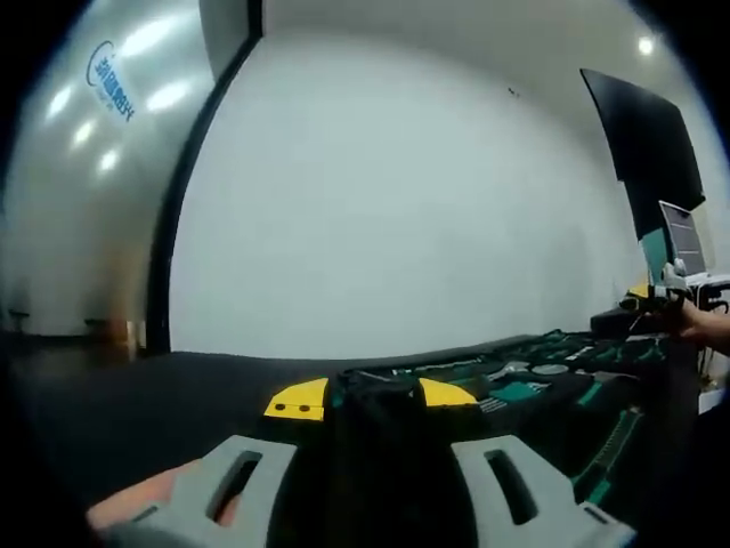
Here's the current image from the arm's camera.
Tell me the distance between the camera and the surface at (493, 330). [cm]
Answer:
75.2 cm.
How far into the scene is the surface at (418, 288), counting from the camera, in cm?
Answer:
70.2 cm.
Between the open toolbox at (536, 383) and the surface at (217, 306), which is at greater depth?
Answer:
The surface at (217, 306).
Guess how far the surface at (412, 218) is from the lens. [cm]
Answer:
72.9 cm.
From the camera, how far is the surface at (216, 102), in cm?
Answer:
60.7 cm.
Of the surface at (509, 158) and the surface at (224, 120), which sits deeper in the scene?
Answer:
The surface at (509, 158).
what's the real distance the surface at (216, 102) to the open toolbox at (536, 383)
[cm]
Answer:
117.2 cm.
